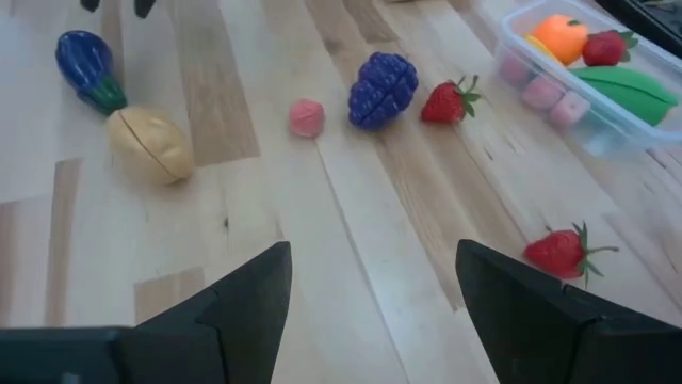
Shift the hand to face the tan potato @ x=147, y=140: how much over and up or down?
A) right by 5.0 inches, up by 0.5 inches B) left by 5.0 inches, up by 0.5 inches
B
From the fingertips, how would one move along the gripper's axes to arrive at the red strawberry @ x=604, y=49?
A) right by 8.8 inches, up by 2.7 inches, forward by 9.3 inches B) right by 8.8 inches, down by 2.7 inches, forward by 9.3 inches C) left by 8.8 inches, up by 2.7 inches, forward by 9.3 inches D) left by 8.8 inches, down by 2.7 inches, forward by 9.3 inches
A
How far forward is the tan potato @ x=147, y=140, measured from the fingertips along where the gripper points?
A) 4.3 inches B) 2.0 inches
A
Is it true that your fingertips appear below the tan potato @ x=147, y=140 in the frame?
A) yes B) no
A
